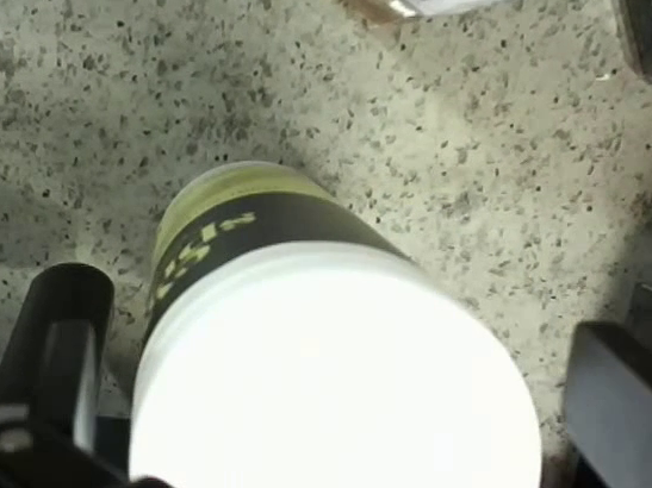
Operator: does the camera sit more than 0.07 m from the point at column 384, row 400
Answer in JSON.
Robot: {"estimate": true}
Operator: What distance separates the point at column 434, row 358 from the camera, in m? No need to be exact. Answer in JSON.
Robot: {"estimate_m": 0.19}
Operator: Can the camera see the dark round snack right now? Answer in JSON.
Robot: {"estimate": false}
